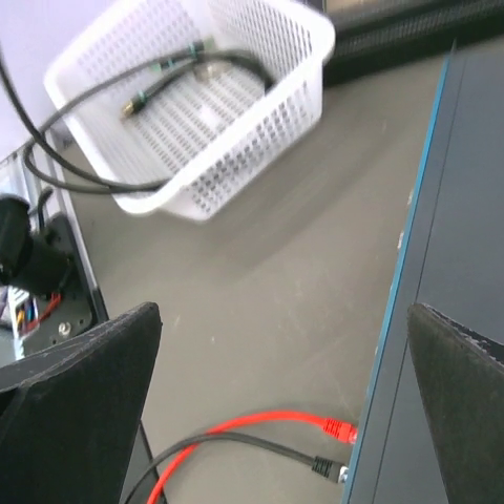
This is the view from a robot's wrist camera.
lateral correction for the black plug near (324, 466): right
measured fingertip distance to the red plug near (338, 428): 0.19 meters
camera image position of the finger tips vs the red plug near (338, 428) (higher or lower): higher
